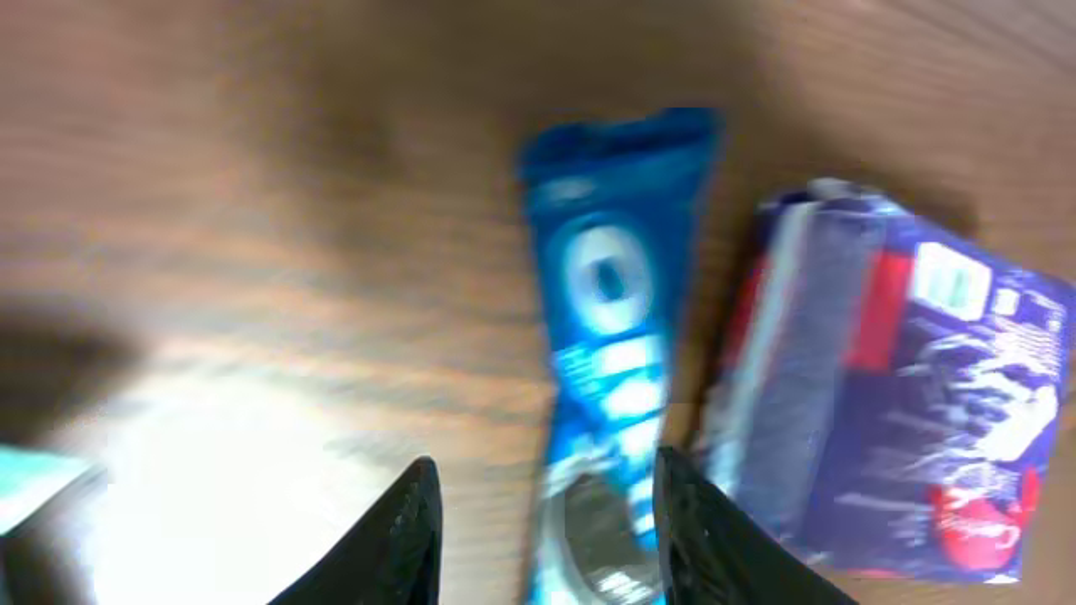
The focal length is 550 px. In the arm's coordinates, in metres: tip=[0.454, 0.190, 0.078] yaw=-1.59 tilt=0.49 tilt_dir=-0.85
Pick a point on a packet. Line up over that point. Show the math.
Packet: at (614, 175)
Where the gripper would land: (432, 381)
Error right in the image ≈ 0.052 m
Error up in the image ≈ 0.065 m
Image right, in the arm's axes = (cos(yaw), sin(yaw)) = (cos(-1.59), sin(-1.59)) = (-0.019, -1.000)
Image up, in the arm's axes = (-sin(yaw), cos(yaw)) = (1.000, -0.019)
Move = error right × image right + error up × image up = 0.052 × (-0.019, -1.000) + 0.065 × (1.000, -0.019) = (0.064, -0.053) m
Goal = tip + move = (0.454, 0.190) + (0.064, -0.053) = (0.518, 0.137) m
Length of the move = √(0.064² + (-0.053)²) = 0.083 m
Lined up before moving (within 0.02 m)? 0.083 ≥ 0.02, so no
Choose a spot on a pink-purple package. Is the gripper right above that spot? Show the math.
Pink-purple package: at (880, 426)
Where the gripper would land: (432, 381)
Error right in the image ≈ 0.132 m
Error up in the image ≈ -0.012 m
Image right, in the arm's axes = (cos(yaw), sin(yaw)) = (cos(-1.59), sin(-1.59)) = (-0.019, -1.000)
Image up, in the arm's axes = (-sin(yaw), cos(yaw)) = (1.000, -0.019)
Move = error right × image right + error up × image up = 0.132 × (-0.019, -1.000) + (-0.012) × (1.000, -0.019) = (-0.015, -0.132) m
Goal = tip + move = (0.454, 0.190) + (-0.015, -0.132) = (0.439, 0.058) m
Length of the move = √((-0.015)² + (-0.132)²) = 0.133 m
Lined up (within 0.02 m)? 0.133 ≥ 0.02, so no
